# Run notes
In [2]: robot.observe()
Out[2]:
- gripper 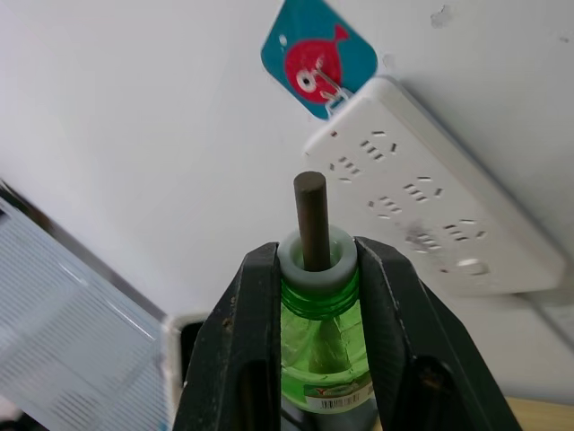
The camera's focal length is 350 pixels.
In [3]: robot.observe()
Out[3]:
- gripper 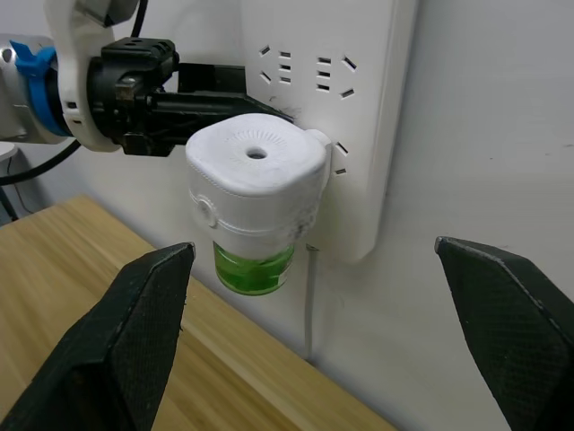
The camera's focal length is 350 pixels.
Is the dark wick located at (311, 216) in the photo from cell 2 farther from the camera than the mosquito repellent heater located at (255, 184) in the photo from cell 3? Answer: Nope.
